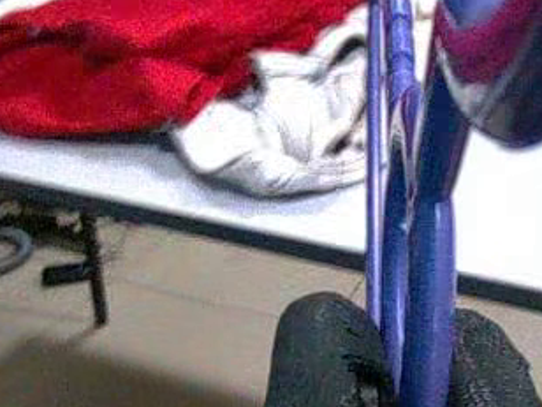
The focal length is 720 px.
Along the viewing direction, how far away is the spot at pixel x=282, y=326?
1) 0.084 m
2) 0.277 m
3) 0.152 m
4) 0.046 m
1)
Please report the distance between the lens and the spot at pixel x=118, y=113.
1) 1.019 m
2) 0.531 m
2)
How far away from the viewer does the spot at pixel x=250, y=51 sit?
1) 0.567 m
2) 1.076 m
1)
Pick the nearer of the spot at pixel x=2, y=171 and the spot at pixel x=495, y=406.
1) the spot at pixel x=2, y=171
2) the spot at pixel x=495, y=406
2)
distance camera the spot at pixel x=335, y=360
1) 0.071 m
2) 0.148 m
1)
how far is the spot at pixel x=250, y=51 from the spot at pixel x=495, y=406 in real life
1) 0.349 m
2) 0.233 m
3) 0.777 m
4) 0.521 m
4)
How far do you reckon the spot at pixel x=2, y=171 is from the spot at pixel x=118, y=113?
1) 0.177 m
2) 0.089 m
2)
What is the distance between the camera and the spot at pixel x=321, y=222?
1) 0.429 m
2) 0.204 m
1)
